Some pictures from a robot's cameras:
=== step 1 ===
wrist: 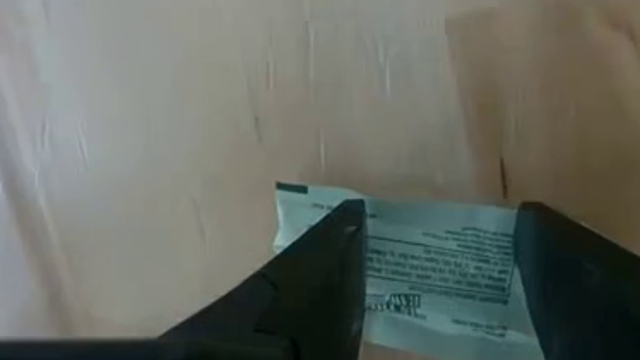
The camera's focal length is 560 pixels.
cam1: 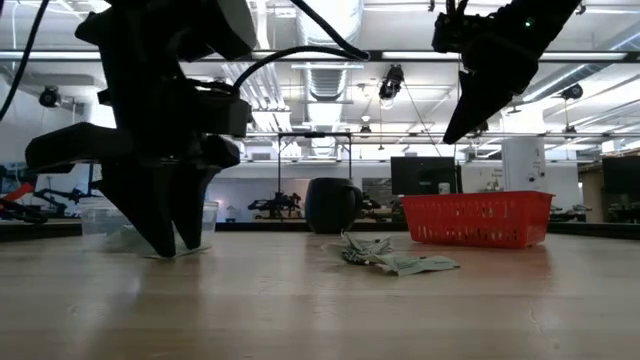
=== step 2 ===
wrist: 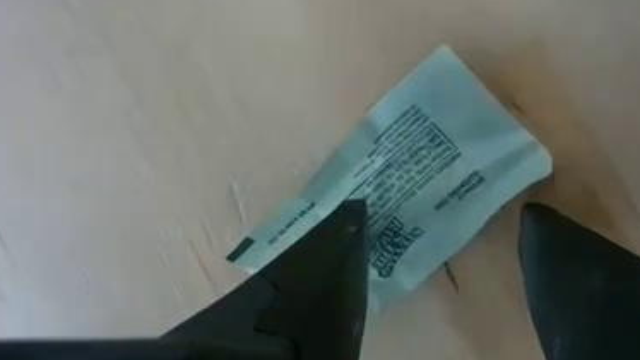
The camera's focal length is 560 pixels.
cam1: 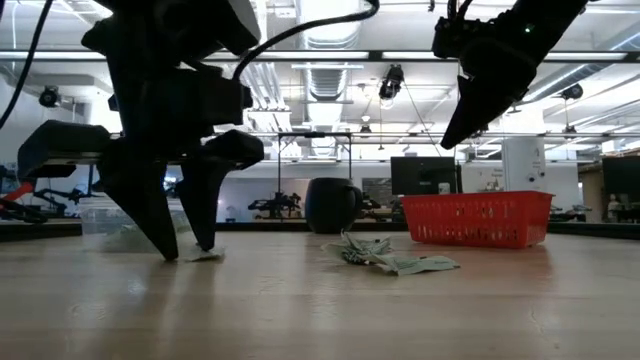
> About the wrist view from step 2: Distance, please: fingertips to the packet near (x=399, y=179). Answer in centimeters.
1.3cm
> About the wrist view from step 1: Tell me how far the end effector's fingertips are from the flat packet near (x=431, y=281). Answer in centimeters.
1.1cm
